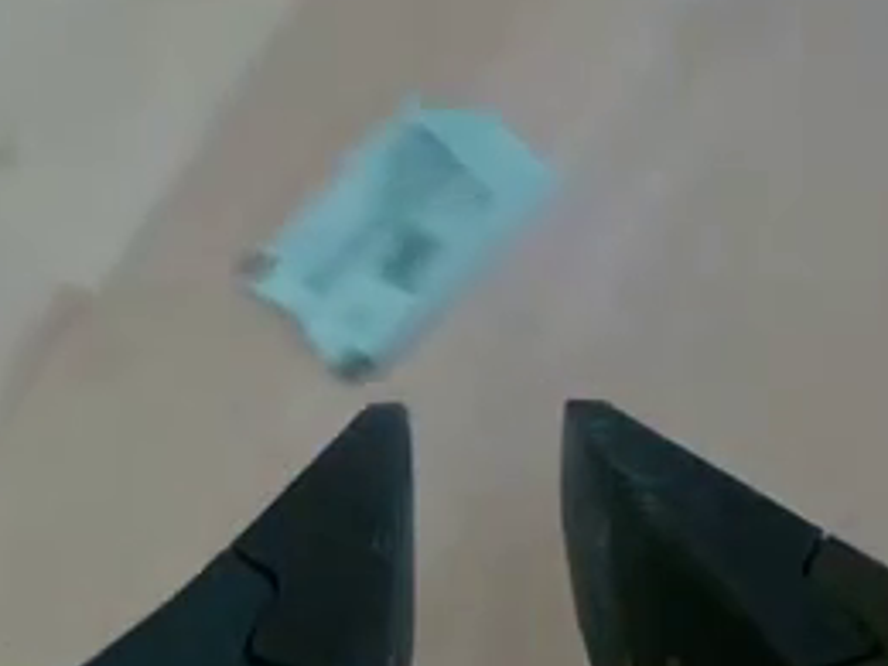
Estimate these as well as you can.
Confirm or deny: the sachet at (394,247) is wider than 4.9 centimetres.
No.
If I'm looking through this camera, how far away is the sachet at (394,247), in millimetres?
226 millimetres.
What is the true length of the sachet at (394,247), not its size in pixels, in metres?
0.059 metres.
